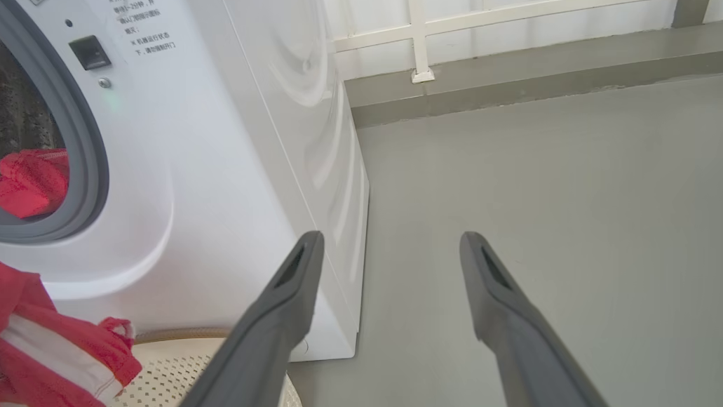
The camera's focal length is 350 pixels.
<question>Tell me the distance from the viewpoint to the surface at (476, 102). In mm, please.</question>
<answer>~1073 mm</answer>
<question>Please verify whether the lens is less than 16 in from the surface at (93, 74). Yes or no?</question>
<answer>yes</answer>
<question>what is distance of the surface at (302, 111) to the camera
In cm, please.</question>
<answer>~41.5 cm</answer>
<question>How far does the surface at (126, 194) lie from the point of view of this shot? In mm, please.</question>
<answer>~350 mm</answer>
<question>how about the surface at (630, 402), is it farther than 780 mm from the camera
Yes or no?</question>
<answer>no</answer>
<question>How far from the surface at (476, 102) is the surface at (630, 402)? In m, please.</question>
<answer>~0.884 m</answer>
